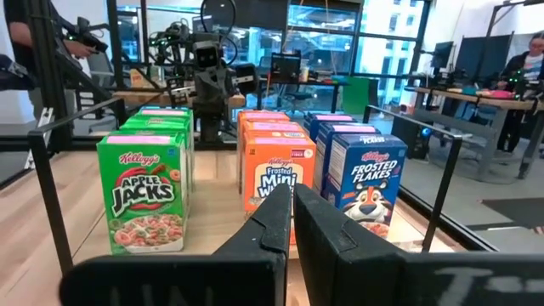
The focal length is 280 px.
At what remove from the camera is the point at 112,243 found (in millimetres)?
292

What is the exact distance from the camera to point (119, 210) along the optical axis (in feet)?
0.92

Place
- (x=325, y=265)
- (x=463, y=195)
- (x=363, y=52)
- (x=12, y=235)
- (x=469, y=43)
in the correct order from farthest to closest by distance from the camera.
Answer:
(x=363, y=52), (x=469, y=43), (x=463, y=195), (x=12, y=235), (x=325, y=265)

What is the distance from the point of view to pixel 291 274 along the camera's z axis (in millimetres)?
304

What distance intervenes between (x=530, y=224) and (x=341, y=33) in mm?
3069

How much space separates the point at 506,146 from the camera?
3.27 meters

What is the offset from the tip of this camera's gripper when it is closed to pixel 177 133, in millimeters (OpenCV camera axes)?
(-111, -38, 190)

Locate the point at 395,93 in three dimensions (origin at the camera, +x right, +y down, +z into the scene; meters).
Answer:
(2.028, -0.952, 4.448)

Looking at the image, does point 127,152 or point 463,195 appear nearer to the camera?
point 127,152

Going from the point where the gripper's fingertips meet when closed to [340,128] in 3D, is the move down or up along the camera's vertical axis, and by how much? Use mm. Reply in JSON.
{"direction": "up", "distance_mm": 46}

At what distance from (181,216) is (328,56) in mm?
4087

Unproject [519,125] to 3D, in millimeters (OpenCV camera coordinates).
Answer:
(2863, -304, 3132)

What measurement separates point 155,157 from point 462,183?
3140mm

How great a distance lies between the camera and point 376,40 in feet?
13.51

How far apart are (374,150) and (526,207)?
2.90 meters

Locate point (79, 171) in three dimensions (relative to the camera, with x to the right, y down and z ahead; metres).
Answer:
(-0.351, 0.036, 0.504)

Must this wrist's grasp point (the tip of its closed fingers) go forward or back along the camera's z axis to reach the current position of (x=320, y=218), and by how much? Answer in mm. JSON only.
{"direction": "back", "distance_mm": 34}

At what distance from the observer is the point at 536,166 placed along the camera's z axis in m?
3.31

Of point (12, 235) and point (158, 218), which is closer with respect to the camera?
point (158, 218)

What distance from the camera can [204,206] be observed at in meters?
0.39

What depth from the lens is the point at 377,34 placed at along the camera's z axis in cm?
408.9

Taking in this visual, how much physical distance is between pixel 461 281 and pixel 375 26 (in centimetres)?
467.6

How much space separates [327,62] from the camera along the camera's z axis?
13.208 ft

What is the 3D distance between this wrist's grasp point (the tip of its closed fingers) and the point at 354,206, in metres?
0.23

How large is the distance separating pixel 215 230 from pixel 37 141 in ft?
0.65

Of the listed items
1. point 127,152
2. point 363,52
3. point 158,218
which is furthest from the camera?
point 363,52

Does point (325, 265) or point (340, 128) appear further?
point (340, 128)
